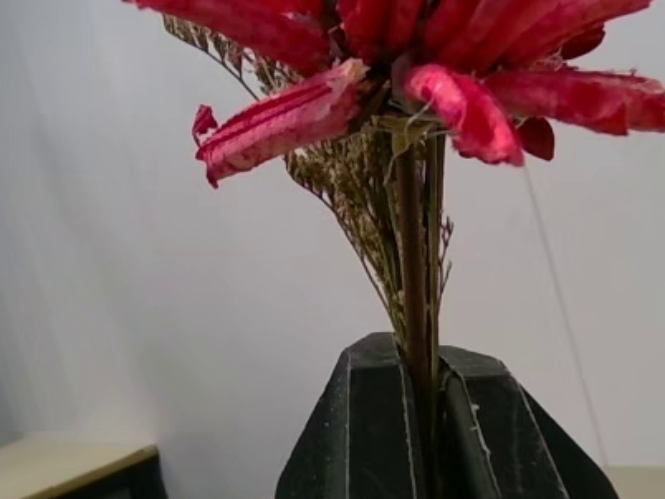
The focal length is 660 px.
Estimate the camera's range to pixel [594, 389]. (Unit: cm) Answer in a sentence.
As far as I can tell, pixel [594, 389] is 60.1 centimeters from the camera.
How far is pixel [594, 389] away from pixel [569, 268]? (Unit: cm) Tell me briefly.
As the crow flies, pixel [594, 389] to pixel [569, 268] is 11.8 centimeters.
Tell me which of pixel [569, 268] and pixel [263, 128] sits nearer to the lens. Answer in a sentence.
Between pixel [569, 268] and pixel [263, 128], the one that comes first in depth is pixel [263, 128].
How far does the camera sit from pixel [430, 199]? (Unit: cm) Tell me briefly.
The scene depth at pixel [430, 199] is 8.2 centimeters.
Based on this photo, what's the distance between pixel [379, 4] and pixel [263, 128]? (Unit: cm) Answer in a sentence.
The real-world distance between pixel [379, 4] and pixel [263, 128] is approximately 1.9 centimeters.
How far from the camera would you say pixel [373, 394] is? (Unit: cm) Tell me briefly.
The scene depth at pixel [373, 394] is 7.1 centimeters.
From where this photo was taken, how far away is pixel [379, 4]? (Unit: cm) Answer in a sentence.
Relative to the camera, pixel [379, 4] sits at a depth of 7.5 centimeters.
Is pixel [419, 301] nearer than 5 centimeters to the camera or not? Reply YES or NO.
NO.
